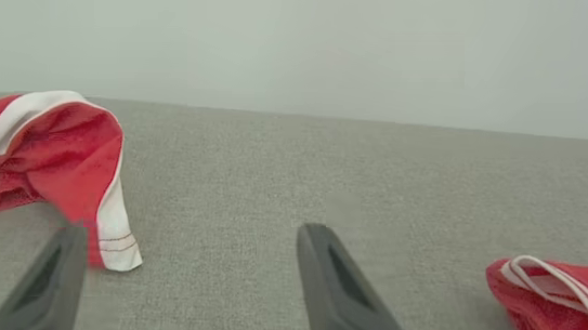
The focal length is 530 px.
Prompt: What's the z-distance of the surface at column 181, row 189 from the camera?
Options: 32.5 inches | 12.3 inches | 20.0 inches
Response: 12.3 inches

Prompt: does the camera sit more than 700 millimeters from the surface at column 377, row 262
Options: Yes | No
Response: No

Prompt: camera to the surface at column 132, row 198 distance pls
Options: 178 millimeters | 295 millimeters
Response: 295 millimeters

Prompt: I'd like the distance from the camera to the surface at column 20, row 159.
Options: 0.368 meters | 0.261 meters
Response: 0.261 meters

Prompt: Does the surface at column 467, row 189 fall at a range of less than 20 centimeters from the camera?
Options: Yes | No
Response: No

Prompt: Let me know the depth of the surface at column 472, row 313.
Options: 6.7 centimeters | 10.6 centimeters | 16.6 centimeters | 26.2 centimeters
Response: 26.2 centimeters

